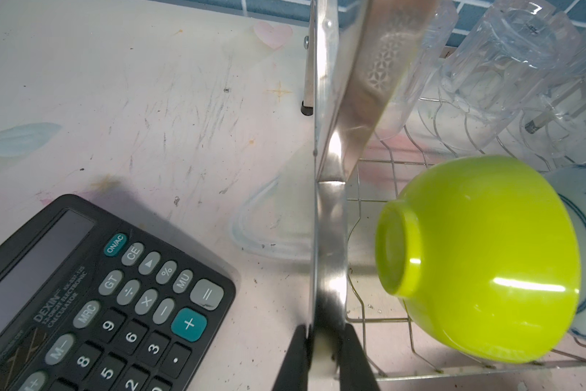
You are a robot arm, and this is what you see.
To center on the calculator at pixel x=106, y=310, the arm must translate left.
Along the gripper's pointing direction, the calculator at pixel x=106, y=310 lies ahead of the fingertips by 6.2 cm.
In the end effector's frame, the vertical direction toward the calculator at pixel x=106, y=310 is down.
